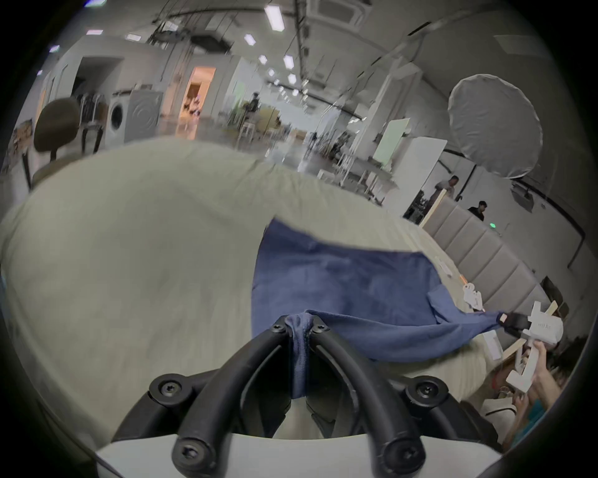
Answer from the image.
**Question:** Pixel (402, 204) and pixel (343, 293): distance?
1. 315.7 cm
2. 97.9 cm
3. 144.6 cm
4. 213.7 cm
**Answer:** 1

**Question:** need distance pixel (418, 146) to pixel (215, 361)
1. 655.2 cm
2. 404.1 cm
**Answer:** 2

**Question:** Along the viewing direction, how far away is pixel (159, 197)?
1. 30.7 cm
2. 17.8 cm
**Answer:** 1

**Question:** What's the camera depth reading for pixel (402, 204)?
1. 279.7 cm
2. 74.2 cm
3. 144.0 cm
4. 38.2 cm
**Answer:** 1

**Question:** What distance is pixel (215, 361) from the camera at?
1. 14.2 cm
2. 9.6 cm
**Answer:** 1

